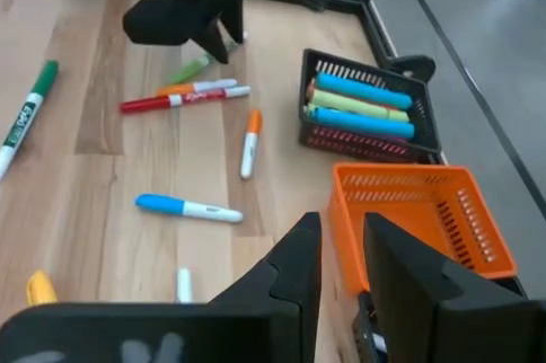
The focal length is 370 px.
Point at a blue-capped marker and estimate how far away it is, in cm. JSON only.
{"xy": [156, 203], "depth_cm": 30.1}
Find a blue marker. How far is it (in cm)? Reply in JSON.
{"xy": [332, 82], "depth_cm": 41.9}
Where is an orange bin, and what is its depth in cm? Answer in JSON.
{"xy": [426, 197], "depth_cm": 39.2}
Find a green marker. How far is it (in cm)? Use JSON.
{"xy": [46, 80], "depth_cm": 33.9}
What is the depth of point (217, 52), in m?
0.389
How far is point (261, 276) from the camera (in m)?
0.067
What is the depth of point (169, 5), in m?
0.310
